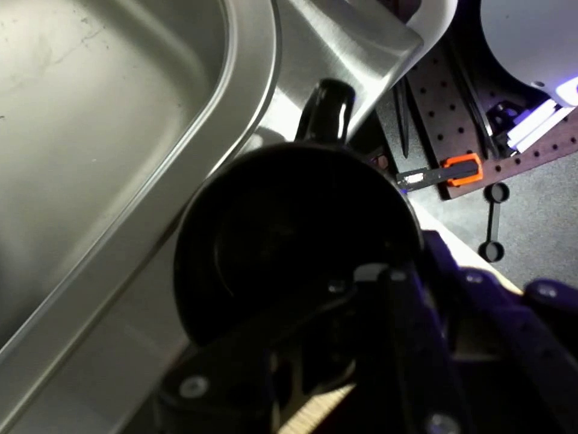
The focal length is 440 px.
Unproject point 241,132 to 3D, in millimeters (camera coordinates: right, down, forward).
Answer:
(-25, -46, 242)

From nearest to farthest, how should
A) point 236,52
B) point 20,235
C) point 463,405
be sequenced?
1. point 463,405
2. point 236,52
3. point 20,235

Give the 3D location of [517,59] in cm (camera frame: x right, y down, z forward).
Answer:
(20.3, -14.0, 37.9)

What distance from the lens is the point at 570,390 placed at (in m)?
0.073

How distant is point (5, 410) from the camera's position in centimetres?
22.0

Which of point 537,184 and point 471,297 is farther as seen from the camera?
point 537,184

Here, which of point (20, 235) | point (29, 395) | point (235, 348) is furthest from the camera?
point (20, 235)

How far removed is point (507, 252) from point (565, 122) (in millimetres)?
142

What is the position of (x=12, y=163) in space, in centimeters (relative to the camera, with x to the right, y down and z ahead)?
(-22.6, -4.4, 38.3)

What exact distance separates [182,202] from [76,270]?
0.059 meters

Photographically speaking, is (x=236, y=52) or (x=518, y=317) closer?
(x=518, y=317)

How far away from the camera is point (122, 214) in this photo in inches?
8.86

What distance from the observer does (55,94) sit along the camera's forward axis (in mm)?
393

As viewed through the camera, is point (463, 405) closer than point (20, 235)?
Yes

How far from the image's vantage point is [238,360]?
0.093 m

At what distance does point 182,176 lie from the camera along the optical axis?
0.753 ft

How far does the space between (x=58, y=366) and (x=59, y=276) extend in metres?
0.171

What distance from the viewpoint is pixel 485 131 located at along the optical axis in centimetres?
39.3

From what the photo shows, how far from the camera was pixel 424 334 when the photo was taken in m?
0.093

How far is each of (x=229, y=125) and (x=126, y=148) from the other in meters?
0.189

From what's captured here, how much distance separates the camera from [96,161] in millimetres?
392

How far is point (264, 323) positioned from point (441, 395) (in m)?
0.045

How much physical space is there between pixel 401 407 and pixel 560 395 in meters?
0.027
